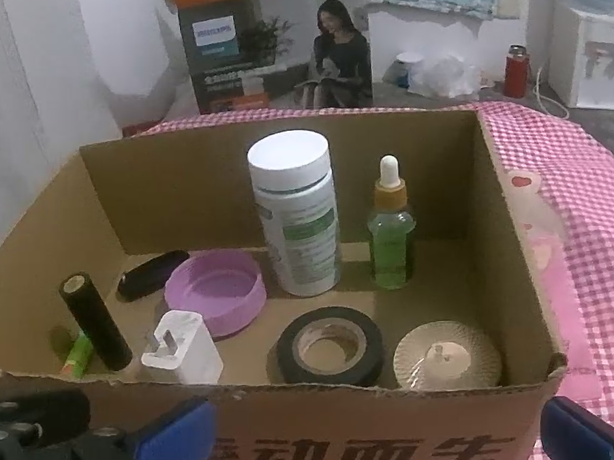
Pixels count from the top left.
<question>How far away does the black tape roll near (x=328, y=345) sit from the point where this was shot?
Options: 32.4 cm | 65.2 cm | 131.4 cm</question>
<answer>32.4 cm</answer>
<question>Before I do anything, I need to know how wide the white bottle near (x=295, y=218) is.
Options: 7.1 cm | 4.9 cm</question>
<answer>4.9 cm</answer>
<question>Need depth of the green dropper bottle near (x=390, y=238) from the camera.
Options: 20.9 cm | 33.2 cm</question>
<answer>33.2 cm</answer>
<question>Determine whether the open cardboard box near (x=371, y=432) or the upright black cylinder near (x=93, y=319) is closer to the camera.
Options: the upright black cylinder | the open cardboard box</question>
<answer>the open cardboard box</answer>
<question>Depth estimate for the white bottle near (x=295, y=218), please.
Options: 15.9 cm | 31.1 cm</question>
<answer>31.1 cm</answer>
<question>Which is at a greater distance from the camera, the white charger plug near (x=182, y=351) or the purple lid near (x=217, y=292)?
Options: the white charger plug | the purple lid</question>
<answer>the purple lid</answer>
